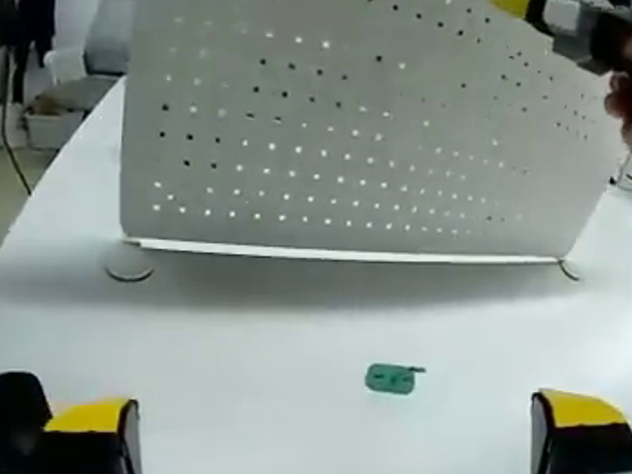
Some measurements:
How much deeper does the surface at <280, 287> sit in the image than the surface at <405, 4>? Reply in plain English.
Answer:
The surface at <280, 287> sits 3.5 inches further back.
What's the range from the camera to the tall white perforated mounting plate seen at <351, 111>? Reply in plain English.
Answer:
13.8 inches, roughly.
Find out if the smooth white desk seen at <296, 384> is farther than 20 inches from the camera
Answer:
No.
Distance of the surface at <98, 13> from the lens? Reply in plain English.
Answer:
About 65.1 inches.
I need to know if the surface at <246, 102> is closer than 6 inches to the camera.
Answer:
No.
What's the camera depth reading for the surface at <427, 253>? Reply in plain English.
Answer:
Around 19.3 inches.
